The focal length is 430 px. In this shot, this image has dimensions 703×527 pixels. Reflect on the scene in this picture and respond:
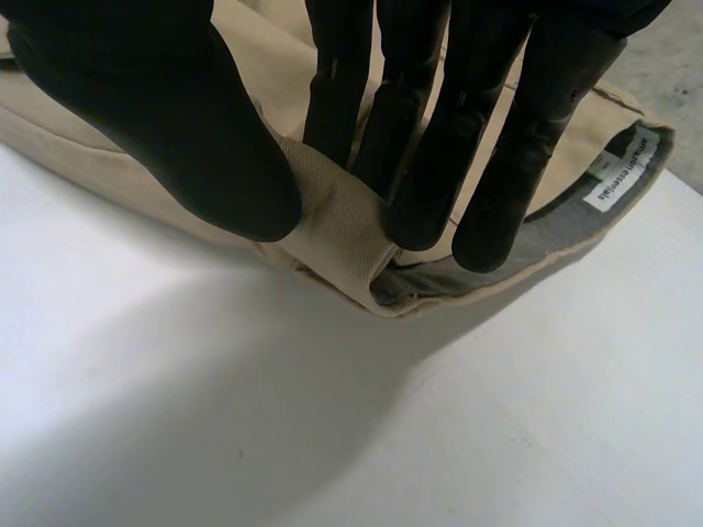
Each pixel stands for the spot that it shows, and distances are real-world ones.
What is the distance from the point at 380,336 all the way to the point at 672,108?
57.7cm

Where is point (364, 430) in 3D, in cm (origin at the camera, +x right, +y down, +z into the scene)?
(0.6, 6.0, 15.1)

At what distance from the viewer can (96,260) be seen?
0.502 feet

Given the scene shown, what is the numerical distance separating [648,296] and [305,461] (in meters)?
0.279

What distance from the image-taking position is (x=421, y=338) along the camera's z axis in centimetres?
19.0

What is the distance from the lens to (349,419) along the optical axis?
15.2 centimetres

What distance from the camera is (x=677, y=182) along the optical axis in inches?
20.93

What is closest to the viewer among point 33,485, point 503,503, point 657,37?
point 33,485

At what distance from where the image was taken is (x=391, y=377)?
171 millimetres

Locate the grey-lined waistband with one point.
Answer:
[566,237]

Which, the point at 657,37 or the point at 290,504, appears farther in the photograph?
the point at 657,37

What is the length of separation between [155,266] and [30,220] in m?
0.046

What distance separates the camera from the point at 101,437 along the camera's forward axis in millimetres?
121

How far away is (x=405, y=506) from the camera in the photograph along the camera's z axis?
0.139m

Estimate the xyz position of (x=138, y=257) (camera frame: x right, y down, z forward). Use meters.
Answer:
(-0.077, -0.001, 0.160)

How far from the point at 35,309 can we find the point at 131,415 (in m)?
0.047

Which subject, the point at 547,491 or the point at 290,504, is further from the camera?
the point at 547,491

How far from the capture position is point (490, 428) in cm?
17.4
